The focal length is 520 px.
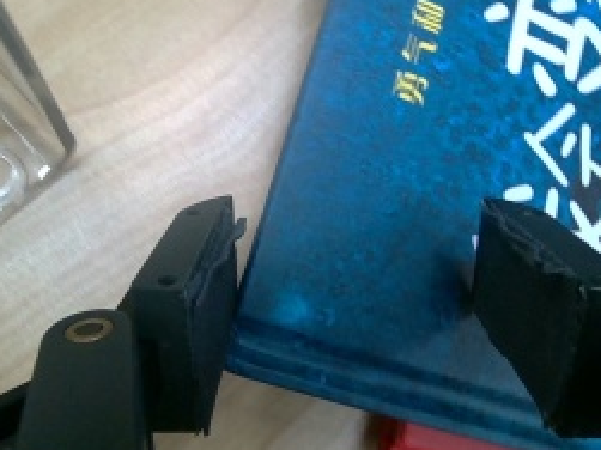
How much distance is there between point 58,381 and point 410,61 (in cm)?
9.2

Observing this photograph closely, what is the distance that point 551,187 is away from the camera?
11.6cm

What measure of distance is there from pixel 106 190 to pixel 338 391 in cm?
7.1

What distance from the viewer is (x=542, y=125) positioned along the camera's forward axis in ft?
0.387

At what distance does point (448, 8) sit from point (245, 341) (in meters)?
0.087

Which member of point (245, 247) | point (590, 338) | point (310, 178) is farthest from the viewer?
point (245, 247)

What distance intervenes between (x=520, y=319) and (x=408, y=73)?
5.9 centimetres

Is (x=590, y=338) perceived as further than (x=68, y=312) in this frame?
No

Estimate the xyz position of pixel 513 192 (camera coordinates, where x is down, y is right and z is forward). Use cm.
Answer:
(-0.7, 4.7, 11.3)

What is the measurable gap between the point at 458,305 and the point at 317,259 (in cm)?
2.8

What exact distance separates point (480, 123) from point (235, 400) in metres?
0.084

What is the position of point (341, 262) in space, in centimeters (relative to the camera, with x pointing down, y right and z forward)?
(0.7, 0.8, 10.2)

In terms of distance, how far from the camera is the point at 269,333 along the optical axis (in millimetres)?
89

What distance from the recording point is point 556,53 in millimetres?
122

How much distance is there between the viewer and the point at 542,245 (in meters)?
0.078

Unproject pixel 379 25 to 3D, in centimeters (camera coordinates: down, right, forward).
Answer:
(-4.4, 1.7, 11.4)

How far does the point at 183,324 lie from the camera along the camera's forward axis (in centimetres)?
6.9

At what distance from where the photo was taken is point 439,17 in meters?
0.117

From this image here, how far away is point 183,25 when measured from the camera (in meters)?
0.134

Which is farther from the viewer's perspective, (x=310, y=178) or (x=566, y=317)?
(x=310, y=178)

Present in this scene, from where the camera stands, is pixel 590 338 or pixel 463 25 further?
pixel 463 25

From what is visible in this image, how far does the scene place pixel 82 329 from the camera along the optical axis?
0.069 m

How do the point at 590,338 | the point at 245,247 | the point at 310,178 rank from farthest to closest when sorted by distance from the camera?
the point at 245,247 > the point at 310,178 > the point at 590,338
